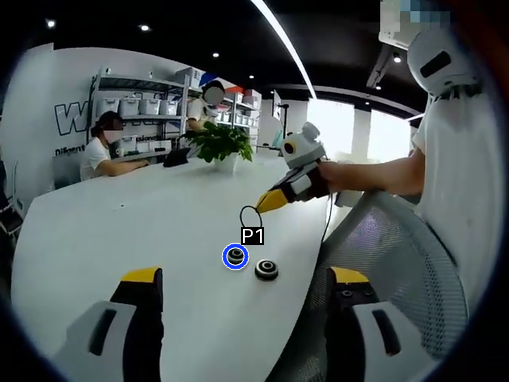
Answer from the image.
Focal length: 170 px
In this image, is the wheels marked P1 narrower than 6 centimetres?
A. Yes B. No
A. Yes
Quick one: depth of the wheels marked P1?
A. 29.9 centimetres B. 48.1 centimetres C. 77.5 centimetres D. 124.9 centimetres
A. 29.9 centimetres
